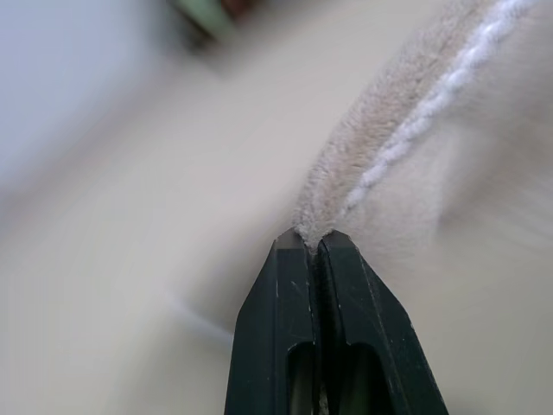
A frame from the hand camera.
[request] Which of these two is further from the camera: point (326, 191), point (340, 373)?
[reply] point (326, 191)
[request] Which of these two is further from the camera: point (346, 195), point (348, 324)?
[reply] point (346, 195)
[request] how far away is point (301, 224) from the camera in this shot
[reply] 82 mm
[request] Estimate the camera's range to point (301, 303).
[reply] 66 mm
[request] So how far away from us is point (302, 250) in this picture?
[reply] 79 mm
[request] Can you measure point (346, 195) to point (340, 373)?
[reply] 41 mm
